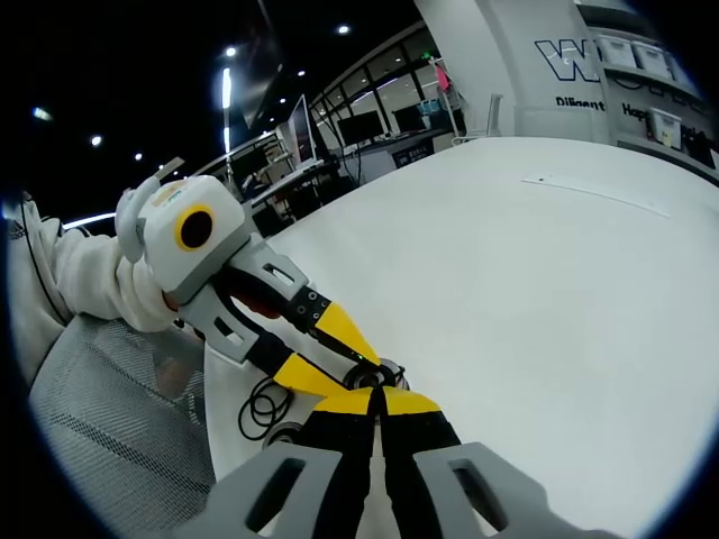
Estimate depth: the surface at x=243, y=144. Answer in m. 4.308
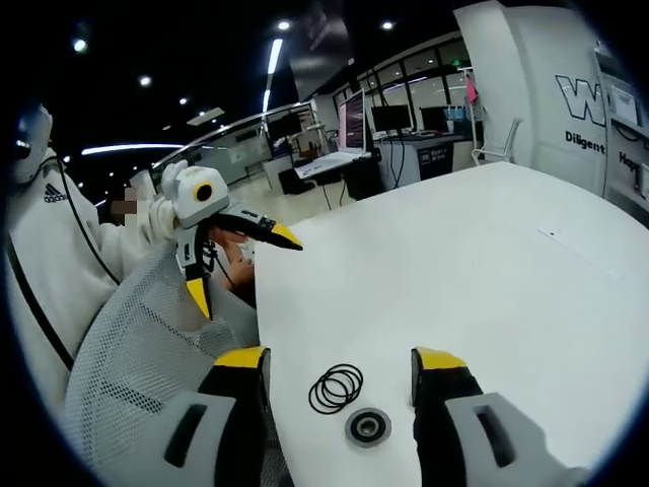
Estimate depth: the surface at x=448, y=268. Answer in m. 0.310
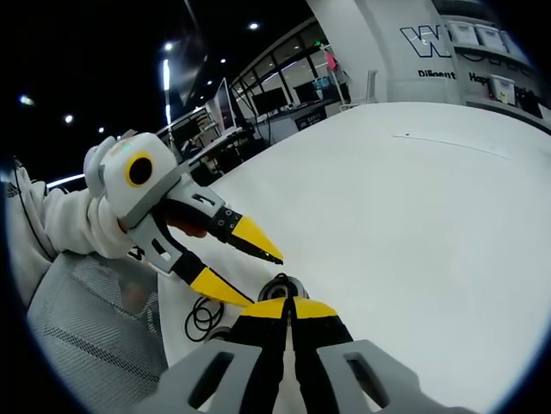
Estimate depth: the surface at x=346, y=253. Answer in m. 0.168
